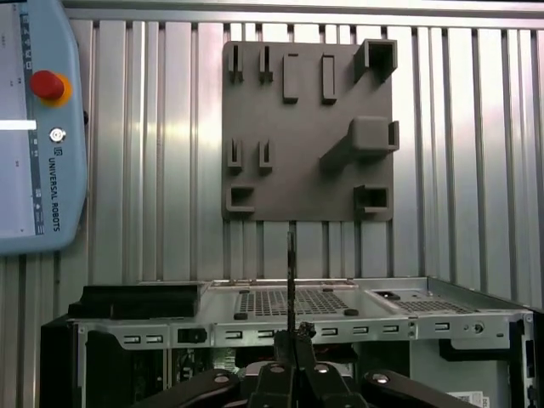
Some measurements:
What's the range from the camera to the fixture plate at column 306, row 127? 0.403 metres.
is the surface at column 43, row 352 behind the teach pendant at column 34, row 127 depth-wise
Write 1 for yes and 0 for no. 0
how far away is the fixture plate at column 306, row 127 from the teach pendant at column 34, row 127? 0.302 metres.
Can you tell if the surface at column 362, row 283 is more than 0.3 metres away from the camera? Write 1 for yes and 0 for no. 1
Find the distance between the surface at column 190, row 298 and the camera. 0.252 metres.
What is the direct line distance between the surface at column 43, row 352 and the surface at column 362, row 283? 0.312 metres.
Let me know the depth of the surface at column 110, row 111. 0.399 metres.
